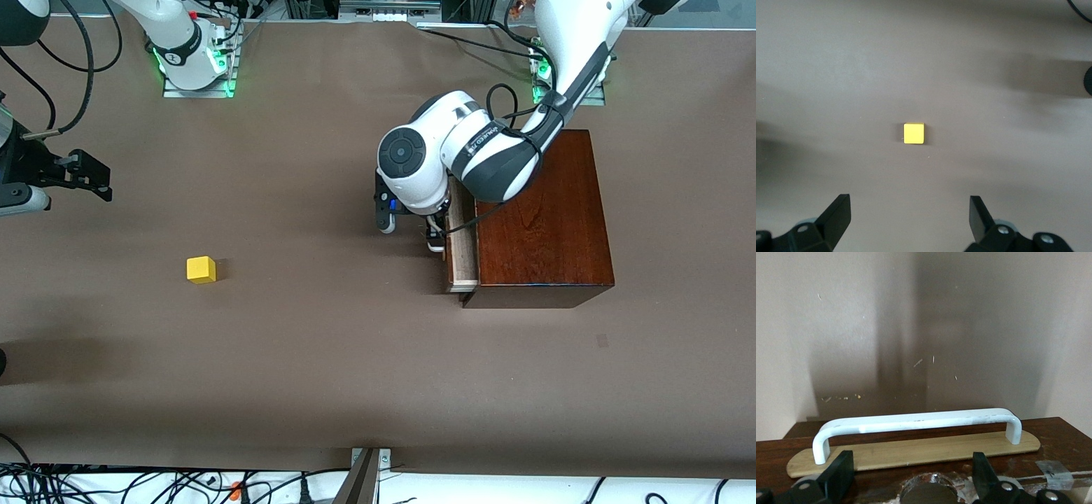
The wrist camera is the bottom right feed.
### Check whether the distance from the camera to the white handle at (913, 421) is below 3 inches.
no

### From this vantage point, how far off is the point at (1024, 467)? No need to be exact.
7 inches

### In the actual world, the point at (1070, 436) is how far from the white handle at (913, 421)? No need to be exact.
7 inches

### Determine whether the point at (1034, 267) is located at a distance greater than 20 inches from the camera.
no

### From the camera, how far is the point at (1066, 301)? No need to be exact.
12 inches

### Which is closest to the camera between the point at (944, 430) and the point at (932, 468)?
the point at (932, 468)

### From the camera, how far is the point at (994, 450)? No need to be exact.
7 inches

